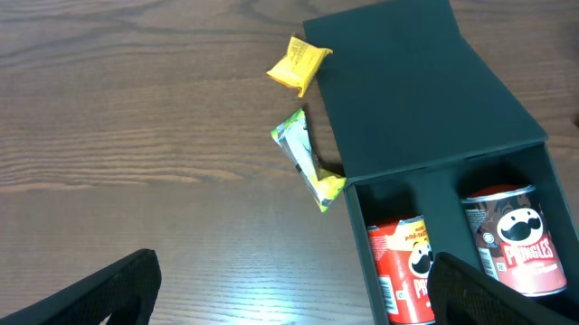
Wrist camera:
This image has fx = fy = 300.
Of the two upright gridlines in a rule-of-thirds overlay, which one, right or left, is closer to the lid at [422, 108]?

Right

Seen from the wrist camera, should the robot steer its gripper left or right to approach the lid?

Right

